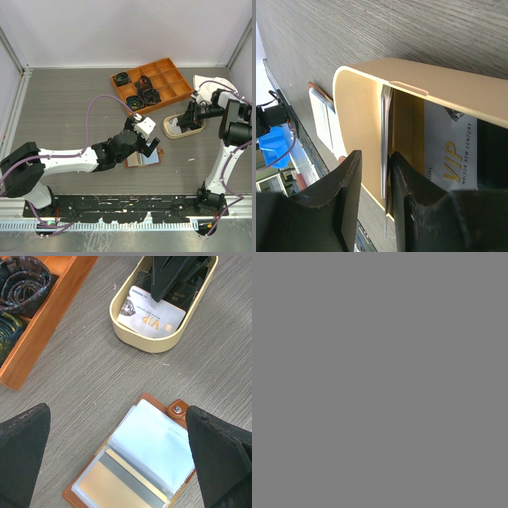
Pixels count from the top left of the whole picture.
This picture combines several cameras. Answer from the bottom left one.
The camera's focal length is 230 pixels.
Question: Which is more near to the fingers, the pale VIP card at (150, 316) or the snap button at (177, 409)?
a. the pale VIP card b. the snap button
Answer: b. the snap button

